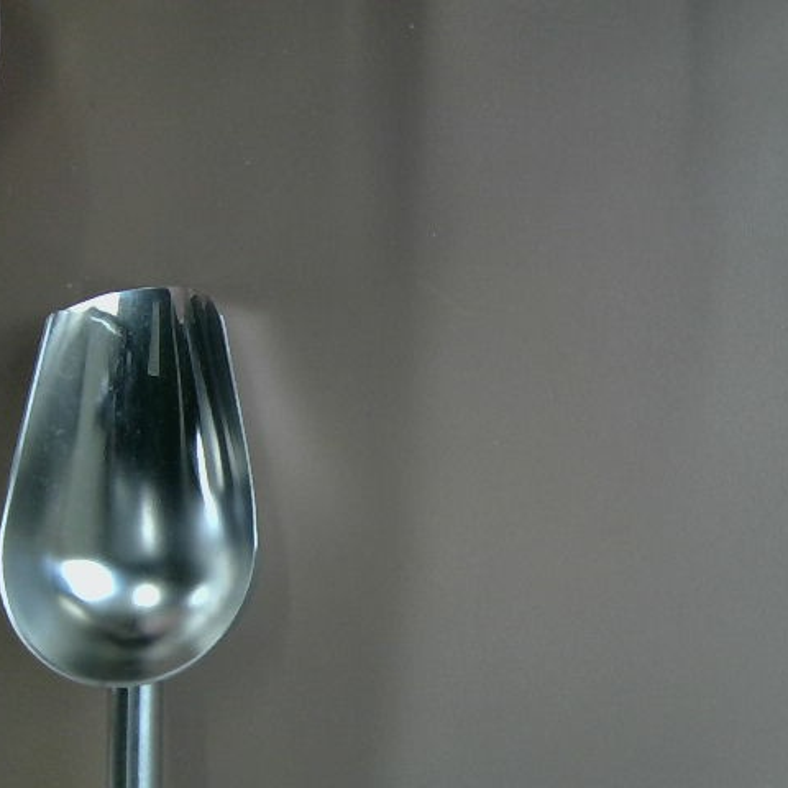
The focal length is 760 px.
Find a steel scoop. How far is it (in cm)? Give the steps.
Pixel: (127, 542)
Edges: (102, 683), (174, 289)
Span in the image = sqrt((174 - 102)^2 + (683 - 289)^2) = 401 px
True span: about 14.6 cm
Depth = focal length * true span / span in the image = 760 * 14.6 / 401 = 27.7 cm
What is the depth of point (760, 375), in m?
0.29
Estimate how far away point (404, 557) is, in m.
0.30
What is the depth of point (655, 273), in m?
0.29
